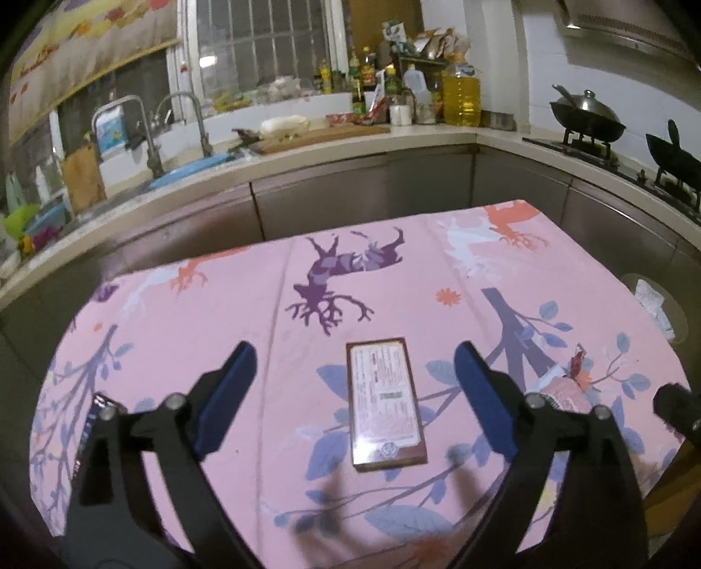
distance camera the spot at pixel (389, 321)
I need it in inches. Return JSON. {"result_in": 12.0}
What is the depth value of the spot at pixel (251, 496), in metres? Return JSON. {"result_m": 0.160}
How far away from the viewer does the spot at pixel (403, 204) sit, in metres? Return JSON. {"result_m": 0.799}
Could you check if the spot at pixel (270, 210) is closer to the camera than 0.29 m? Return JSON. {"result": false}
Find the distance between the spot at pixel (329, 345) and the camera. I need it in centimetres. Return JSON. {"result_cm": 28.6}
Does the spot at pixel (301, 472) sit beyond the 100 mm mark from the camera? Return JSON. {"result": true}
